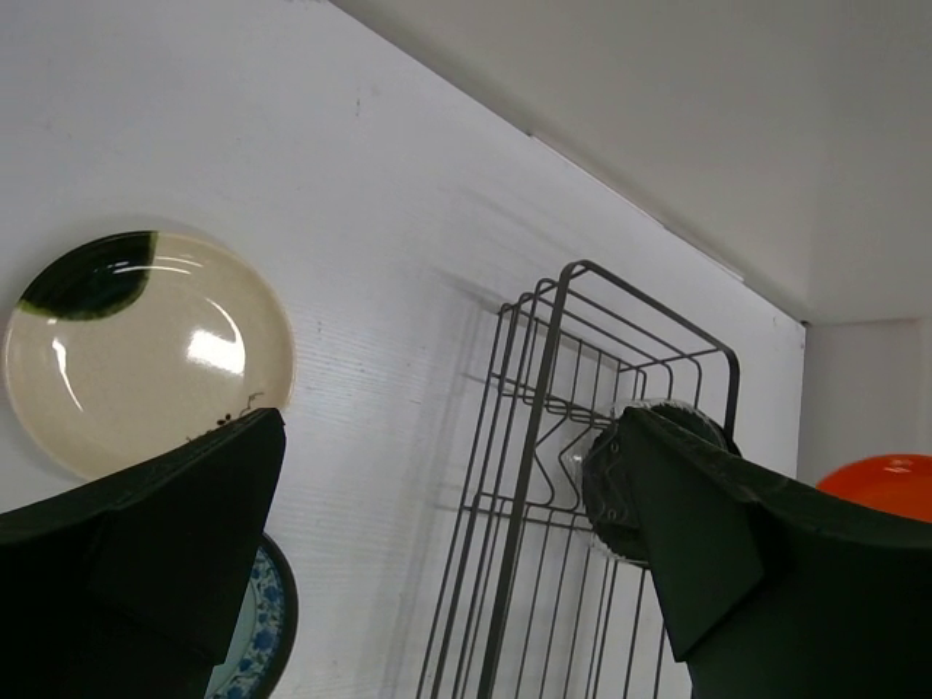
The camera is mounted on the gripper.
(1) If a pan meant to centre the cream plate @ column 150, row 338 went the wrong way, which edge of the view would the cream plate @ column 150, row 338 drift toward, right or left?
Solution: Left.
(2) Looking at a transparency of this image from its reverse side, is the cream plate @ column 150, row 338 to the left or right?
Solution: Right.
